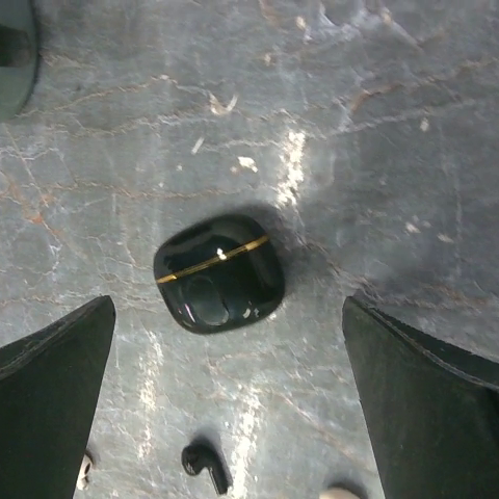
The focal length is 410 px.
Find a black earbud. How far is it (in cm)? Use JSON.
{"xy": [199, 456], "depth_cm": 20.5}
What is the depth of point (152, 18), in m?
0.160
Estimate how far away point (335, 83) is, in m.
0.135
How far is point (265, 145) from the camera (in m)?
0.152
